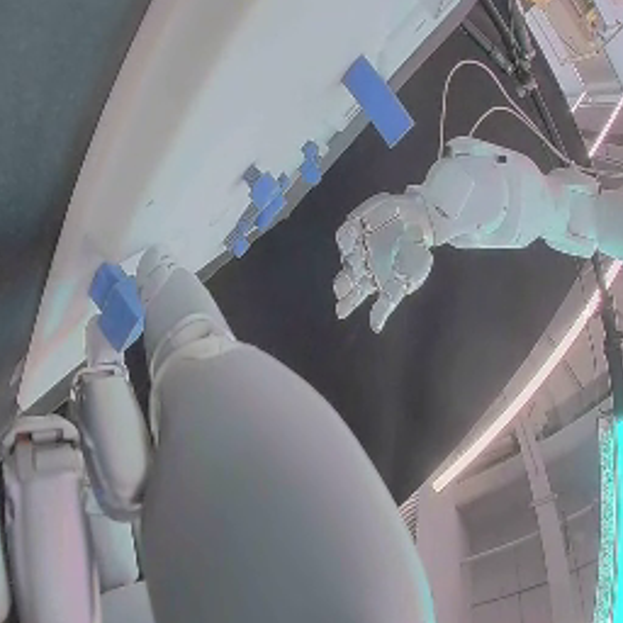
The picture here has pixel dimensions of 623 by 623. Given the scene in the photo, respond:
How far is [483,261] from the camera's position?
3.942 feet

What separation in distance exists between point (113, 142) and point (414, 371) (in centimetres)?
133.2

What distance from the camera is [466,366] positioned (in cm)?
130.5

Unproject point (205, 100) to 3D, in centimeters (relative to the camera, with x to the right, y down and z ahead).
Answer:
(-2.1, -4.0, 6.9)

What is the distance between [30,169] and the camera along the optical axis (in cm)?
5.4

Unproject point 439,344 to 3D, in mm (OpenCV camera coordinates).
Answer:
(499, 86, 1275)

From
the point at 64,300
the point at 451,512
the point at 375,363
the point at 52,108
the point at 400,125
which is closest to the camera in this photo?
the point at 52,108

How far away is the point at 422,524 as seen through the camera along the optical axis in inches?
90.57

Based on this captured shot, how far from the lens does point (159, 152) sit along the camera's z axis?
0.07m

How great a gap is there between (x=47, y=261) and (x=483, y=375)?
4.893 ft

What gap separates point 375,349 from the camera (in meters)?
1.27

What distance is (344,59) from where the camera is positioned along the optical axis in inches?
5.17

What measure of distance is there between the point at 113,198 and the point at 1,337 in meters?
0.06

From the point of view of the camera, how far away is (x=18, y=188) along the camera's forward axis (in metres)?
0.05

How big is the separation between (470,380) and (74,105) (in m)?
1.47

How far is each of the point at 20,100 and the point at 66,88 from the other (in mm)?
11

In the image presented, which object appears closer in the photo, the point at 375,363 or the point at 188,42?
the point at 188,42

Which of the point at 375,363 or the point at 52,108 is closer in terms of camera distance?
the point at 52,108

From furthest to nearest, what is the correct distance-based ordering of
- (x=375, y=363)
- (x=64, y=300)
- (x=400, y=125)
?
(x=375, y=363), (x=400, y=125), (x=64, y=300)

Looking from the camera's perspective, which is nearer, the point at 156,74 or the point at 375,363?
the point at 156,74

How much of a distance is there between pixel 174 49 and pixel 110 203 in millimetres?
38

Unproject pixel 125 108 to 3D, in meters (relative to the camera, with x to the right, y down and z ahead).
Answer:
(-0.039, -0.040, 0.064)

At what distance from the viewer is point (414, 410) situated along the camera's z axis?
134.3cm
